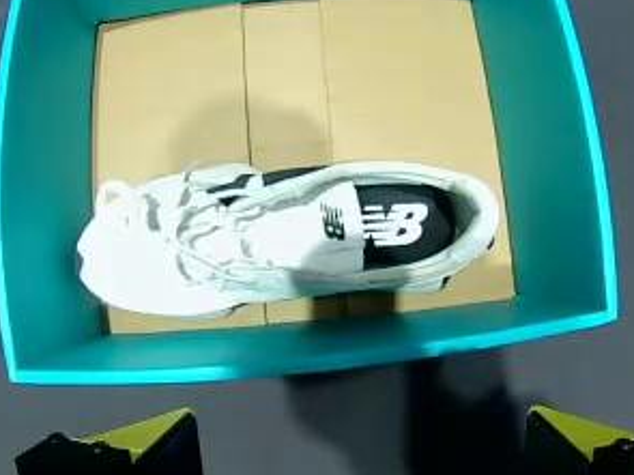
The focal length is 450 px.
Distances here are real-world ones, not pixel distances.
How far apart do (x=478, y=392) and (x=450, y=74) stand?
0.28 metres

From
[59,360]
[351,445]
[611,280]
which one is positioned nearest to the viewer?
[611,280]

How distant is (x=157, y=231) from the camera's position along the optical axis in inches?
11.18

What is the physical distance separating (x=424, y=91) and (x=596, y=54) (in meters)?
0.21

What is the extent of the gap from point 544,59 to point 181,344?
0.32 meters

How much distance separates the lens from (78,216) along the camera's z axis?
0.34 meters

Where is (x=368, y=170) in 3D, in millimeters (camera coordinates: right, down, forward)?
(31, -40, 271)

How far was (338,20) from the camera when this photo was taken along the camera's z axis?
14.62 inches

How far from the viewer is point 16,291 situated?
0.776 ft

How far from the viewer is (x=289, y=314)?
14.08 inches

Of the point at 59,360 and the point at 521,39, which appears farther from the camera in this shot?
the point at 521,39

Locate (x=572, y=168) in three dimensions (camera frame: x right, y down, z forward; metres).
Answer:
(0.162, -0.046, 0.257)

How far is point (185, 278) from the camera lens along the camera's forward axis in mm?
275

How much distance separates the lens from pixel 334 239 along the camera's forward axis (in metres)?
0.26

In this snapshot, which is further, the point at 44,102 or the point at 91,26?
the point at 91,26

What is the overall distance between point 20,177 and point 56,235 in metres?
0.06

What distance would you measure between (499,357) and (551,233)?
0.13m

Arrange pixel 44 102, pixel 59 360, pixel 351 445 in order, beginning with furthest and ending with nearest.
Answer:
1. pixel 351 445
2. pixel 44 102
3. pixel 59 360

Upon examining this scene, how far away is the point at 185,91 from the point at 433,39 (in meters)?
0.22

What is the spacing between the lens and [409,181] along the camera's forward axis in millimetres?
284

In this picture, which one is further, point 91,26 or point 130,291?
point 91,26

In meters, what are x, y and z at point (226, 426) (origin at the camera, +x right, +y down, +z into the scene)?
(-0.079, 0.158, 0.358)

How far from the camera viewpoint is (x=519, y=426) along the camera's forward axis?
360 mm
